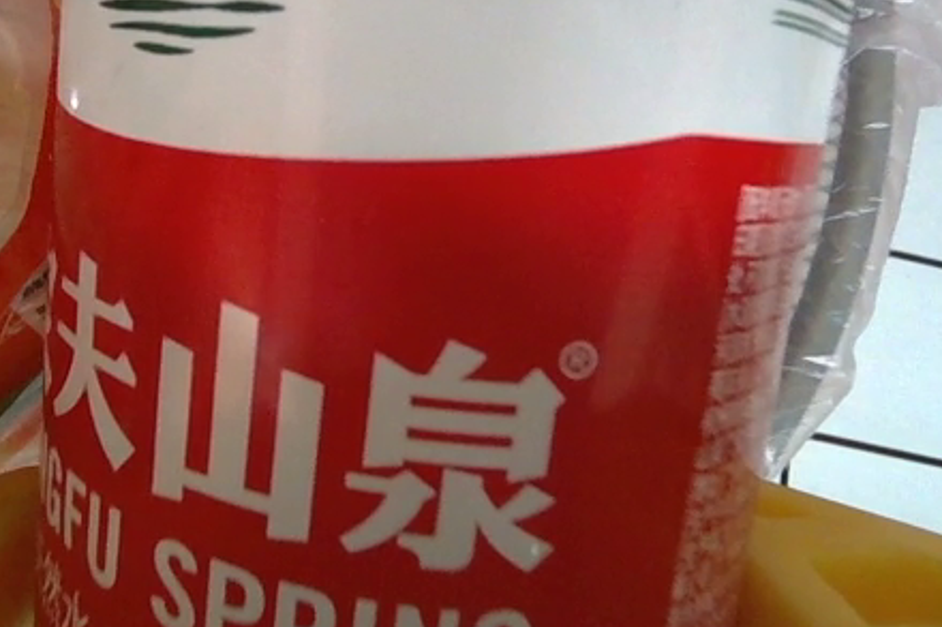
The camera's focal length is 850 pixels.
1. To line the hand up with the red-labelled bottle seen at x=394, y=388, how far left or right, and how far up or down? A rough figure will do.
right by 2 mm and up by 36 mm
